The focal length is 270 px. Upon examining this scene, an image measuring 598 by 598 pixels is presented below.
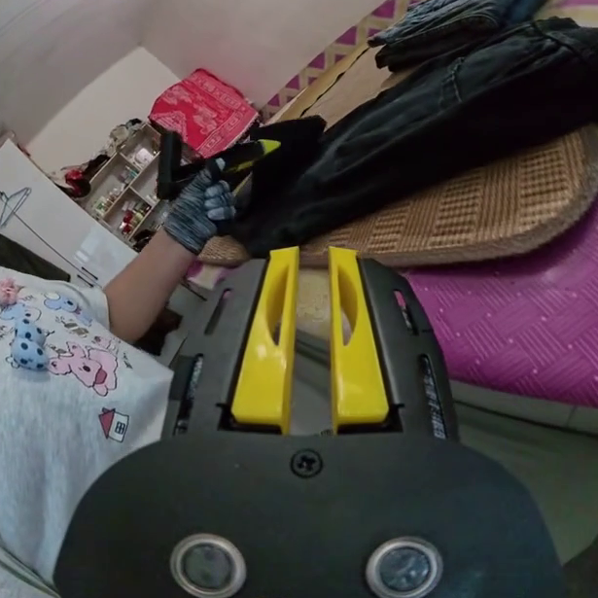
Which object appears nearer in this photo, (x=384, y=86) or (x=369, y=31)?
(x=384, y=86)

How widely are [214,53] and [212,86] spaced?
0.383 metres

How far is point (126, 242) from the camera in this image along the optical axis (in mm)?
2417

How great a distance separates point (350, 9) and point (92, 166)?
292.5 cm

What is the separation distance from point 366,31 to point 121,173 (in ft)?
9.323

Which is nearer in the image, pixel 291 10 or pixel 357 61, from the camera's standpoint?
pixel 357 61

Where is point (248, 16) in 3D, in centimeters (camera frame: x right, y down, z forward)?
(-49.6, -241.3, 153.0)

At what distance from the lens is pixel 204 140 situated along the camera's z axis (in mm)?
2511

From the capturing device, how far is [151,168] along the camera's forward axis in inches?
104.04

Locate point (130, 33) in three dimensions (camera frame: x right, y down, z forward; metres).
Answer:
(-2.072, -2.942, 1.833)

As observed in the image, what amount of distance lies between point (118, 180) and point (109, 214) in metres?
0.414

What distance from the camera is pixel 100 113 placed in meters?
2.224

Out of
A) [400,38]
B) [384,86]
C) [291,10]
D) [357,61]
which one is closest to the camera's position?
[400,38]

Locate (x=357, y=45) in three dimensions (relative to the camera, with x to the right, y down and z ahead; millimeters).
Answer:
(419, -1850, 1425)

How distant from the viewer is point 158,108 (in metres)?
2.283

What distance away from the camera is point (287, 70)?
6.461 feet

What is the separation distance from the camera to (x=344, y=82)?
0.804 meters

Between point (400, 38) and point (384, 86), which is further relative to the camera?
point (384, 86)

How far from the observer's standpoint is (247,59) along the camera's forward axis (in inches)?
79.55

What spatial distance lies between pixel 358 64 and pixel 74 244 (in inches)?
104.15

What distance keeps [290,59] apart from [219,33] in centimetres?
85.8

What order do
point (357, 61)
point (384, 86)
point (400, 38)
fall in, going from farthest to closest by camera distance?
1. point (357, 61)
2. point (384, 86)
3. point (400, 38)

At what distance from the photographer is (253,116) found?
8.523 ft
